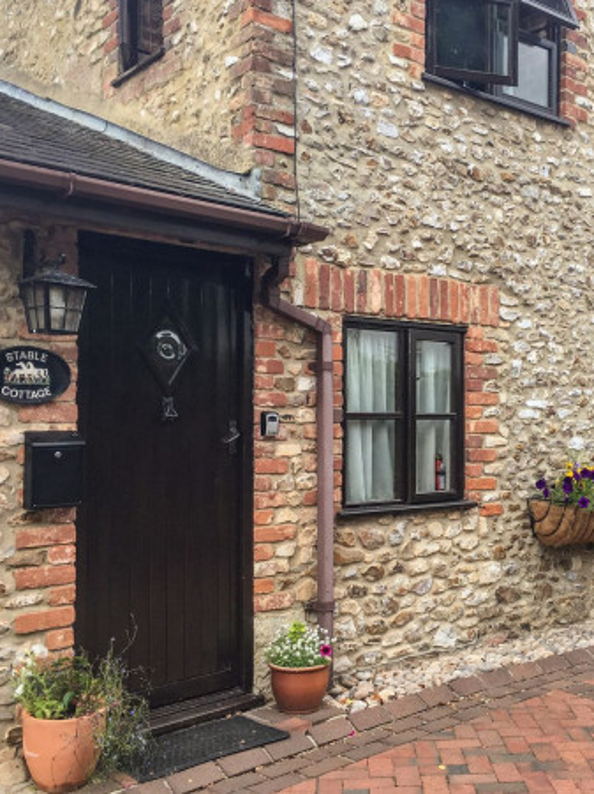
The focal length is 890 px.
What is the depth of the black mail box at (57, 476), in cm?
411.3
